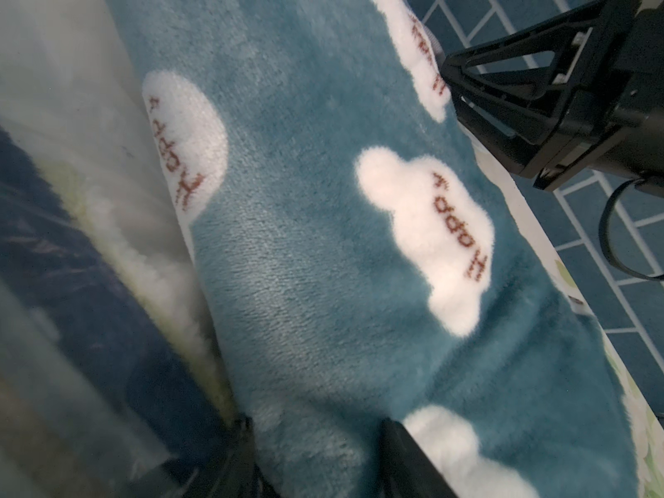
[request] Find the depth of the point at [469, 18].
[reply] ~0.365 m
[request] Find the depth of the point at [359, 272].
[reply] ~0.098 m
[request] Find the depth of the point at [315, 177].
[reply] ~0.102 m
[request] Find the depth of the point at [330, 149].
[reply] ~0.107 m
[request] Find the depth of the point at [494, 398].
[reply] ~0.112 m
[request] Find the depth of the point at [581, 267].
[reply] ~0.389 m
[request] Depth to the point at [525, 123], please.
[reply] ~0.170 m
